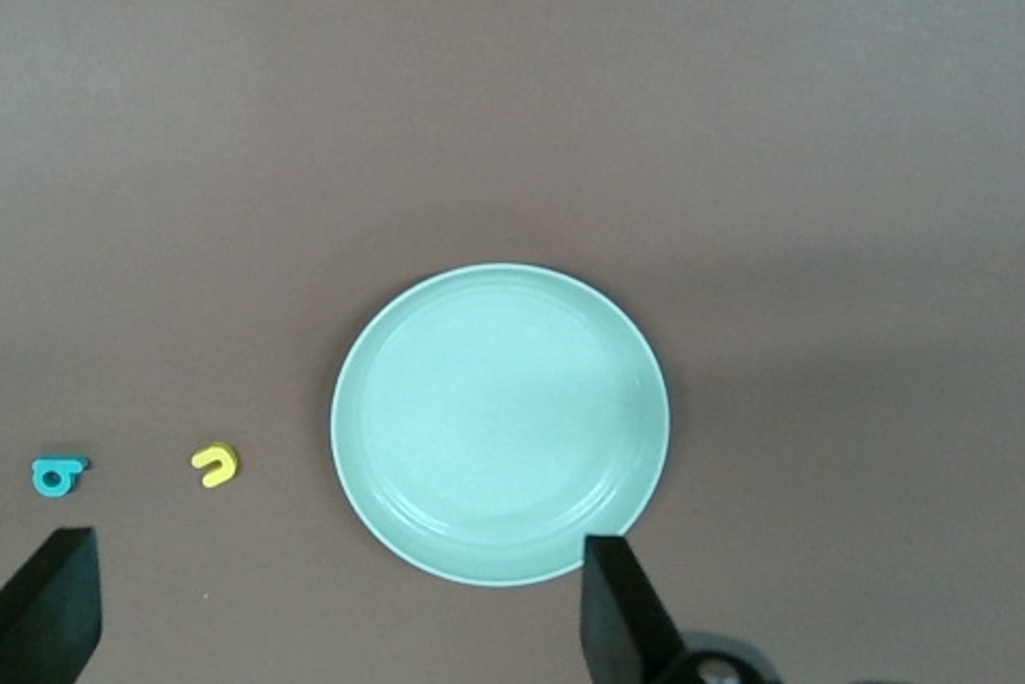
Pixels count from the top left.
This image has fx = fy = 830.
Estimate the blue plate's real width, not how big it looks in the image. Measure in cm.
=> 19.7cm
